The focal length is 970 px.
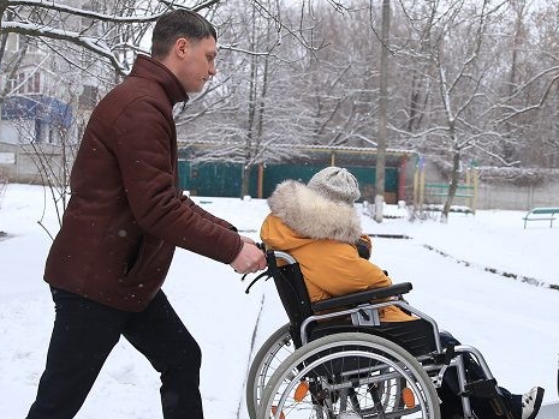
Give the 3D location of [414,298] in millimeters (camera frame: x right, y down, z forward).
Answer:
(1762, 1162, 12558)

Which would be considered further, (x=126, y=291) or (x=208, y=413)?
(x=208, y=413)

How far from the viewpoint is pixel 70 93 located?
17.1m

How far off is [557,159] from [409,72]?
38.4ft

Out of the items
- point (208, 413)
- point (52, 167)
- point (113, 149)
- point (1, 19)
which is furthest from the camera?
point (52, 167)

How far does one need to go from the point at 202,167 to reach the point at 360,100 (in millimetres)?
9888

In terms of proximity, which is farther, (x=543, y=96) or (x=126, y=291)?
(x=543, y=96)

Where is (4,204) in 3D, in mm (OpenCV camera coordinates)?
(-8153, -140, 29983)

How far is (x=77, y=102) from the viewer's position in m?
17.0

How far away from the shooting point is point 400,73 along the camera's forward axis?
5141cm

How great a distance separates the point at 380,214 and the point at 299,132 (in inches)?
728

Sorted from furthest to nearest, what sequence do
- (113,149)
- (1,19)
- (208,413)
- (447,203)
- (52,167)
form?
1. (447,203)
2. (52,167)
3. (1,19)
4. (208,413)
5. (113,149)

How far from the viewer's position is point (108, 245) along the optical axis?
360cm

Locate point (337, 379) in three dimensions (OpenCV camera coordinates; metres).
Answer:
(0.23, 0.66, 3.75)

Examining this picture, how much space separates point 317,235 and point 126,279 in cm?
75

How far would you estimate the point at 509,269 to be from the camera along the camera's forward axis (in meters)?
17.7

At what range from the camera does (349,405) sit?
3888mm

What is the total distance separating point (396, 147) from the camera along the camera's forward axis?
51.8 metres

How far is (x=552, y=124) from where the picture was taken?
5274 centimetres

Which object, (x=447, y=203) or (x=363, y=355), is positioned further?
(x=447, y=203)

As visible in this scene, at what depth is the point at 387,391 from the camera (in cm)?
393

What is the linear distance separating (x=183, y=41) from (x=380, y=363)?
57.3 inches

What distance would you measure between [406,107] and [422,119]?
1.10m
